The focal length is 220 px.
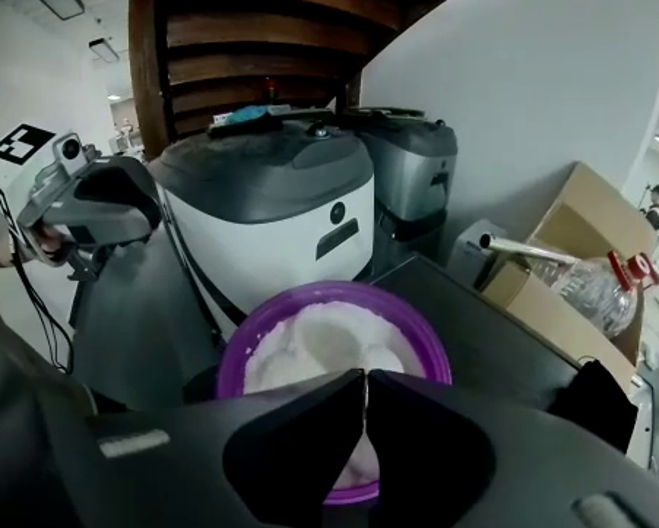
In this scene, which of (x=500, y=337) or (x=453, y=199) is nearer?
(x=500, y=337)

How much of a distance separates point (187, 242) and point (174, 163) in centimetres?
18.2

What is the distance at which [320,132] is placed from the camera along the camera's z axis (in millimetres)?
408

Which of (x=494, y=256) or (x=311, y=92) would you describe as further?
(x=311, y=92)

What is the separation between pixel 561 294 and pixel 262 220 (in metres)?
0.897

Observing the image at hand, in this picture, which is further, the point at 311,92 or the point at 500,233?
the point at 311,92

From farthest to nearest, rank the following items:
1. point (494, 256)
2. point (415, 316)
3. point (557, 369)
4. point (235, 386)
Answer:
point (494, 256), point (557, 369), point (415, 316), point (235, 386)

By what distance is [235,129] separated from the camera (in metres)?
0.435

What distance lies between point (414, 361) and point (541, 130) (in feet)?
4.057

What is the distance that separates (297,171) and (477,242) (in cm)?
81.4

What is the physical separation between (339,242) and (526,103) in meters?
1.116

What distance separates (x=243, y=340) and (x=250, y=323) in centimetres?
1.4

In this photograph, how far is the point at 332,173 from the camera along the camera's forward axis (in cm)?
44.6

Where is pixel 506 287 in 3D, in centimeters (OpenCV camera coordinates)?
(46.3, 6.5, 46.8)

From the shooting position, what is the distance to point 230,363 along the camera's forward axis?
161 mm

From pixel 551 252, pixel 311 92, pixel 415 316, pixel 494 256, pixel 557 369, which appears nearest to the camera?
pixel 415 316

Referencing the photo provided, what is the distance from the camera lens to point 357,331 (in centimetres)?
19.9

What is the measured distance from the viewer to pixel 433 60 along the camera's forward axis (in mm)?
871

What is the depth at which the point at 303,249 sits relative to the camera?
47.6 centimetres

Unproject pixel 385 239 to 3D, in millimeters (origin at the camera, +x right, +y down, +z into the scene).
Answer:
(252, -115, 984)

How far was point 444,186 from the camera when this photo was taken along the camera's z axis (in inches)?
37.36

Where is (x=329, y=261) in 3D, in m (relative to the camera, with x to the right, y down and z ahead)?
(-0.001, -0.007, 0.549)

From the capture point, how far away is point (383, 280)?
435 mm
